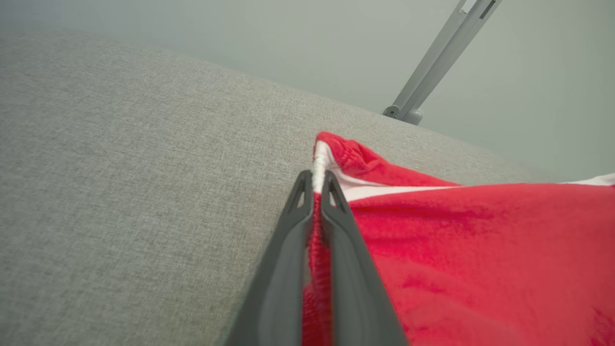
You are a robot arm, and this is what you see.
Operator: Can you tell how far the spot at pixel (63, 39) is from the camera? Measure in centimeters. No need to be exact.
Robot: 21 centimeters
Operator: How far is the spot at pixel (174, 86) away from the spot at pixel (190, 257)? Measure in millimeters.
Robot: 155 millimeters
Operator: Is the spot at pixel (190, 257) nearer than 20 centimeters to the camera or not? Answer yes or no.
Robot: yes
